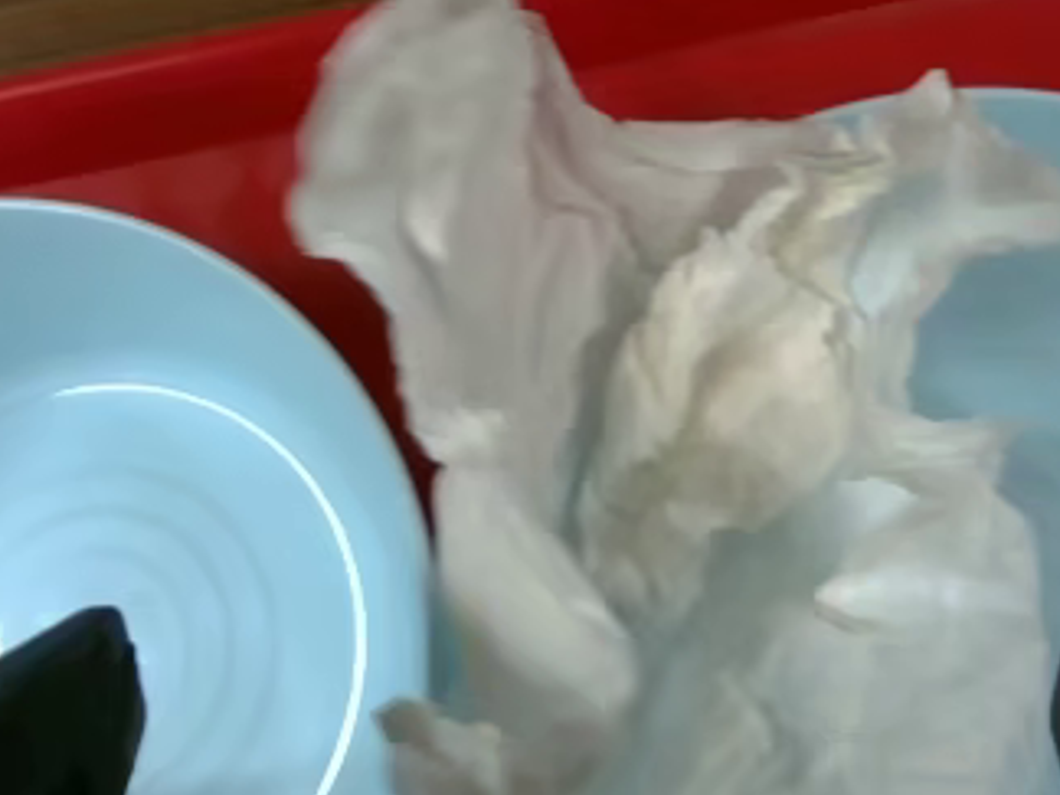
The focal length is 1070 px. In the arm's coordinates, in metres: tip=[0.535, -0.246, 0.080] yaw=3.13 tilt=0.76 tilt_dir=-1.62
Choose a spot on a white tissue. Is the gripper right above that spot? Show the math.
White tissue: pixel (629, 410)
Going straight down, the gripper lands at: (581, 643)
Offset right in the image ≈ 0.006 m
Offset up in the image ≈ 0.031 m
Image right, in the arm's axes = (cos(yaw), sin(yaw)) = (cos(3.13), sin(3.13)) = (-1.000, 0.012)
Image up, in the arm's axes = (-sin(yaw), cos(yaw)) = (-0.012, -1.000)
Move = offset right × image right + offset up × image up = 0.006 × (-1.000, 0.012) + 0.031 × (-0.012, -1.000) = (-0.006, -0.031) m
Goal = tip + move = (0.535, -0.246) + (-0.006, -0.031) = (0.529, -0.277) m
Length of the move = √((-0.006)² + (-0.031)²) = 0.032 m
Lined up (within 0.02 m)? 0.032 ≥ 0.02, so no
